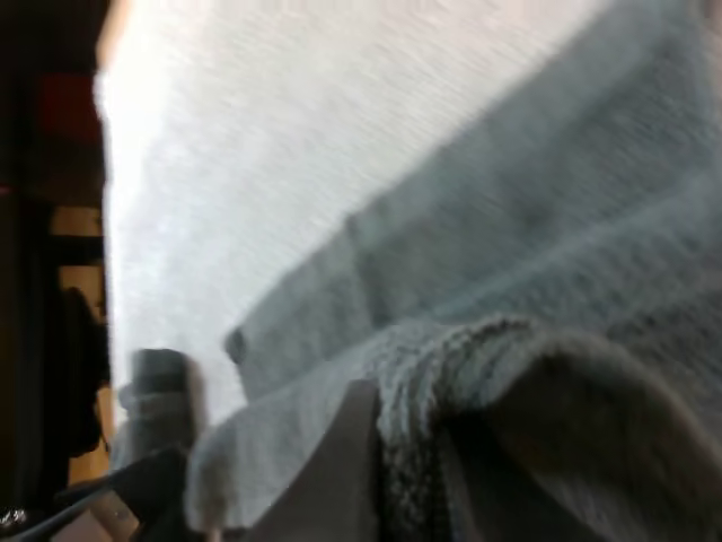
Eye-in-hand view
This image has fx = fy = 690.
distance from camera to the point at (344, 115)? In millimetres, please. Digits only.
275
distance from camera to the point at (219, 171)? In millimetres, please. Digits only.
408
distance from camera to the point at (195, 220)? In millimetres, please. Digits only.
446
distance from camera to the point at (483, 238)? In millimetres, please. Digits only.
205
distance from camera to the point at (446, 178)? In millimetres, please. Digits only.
220
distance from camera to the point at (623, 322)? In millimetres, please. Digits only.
160
